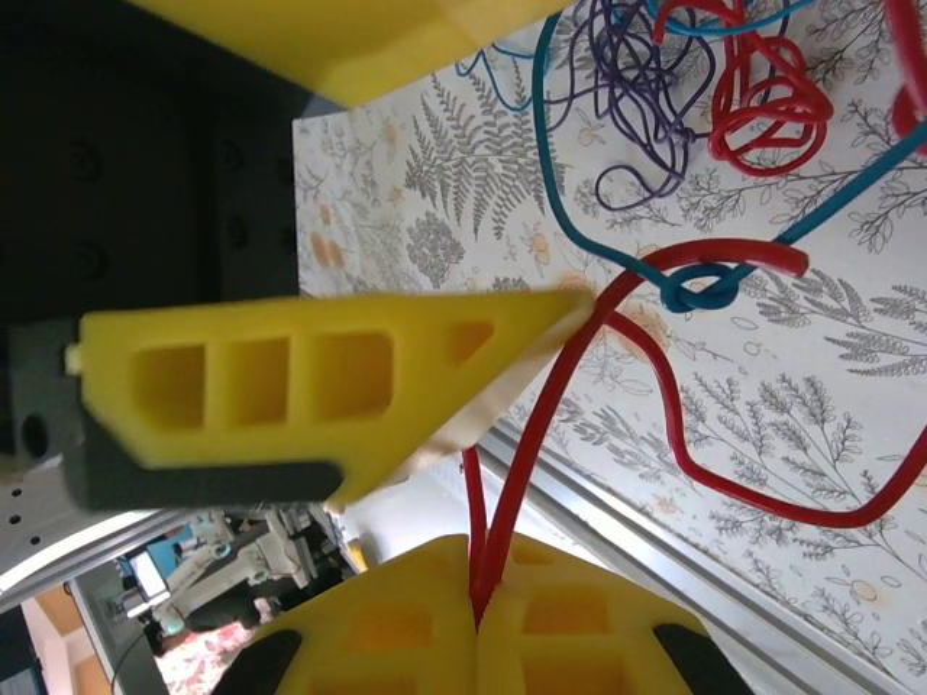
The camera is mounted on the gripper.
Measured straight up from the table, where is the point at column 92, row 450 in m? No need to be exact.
0.22 m
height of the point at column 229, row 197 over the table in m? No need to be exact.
0.18 m
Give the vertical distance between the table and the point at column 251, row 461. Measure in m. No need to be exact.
0.20 m
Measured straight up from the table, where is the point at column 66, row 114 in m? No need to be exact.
0.20 m
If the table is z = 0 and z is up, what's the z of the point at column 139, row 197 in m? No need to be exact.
0.20 m
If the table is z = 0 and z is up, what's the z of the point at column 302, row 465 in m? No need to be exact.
0.20 m
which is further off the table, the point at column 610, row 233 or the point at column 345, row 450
The point at column 345, row 450
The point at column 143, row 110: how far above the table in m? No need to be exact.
0.19 m
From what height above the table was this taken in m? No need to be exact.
0.21 m
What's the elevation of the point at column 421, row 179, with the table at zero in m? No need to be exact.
0.00 m
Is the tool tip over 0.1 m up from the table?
Yes
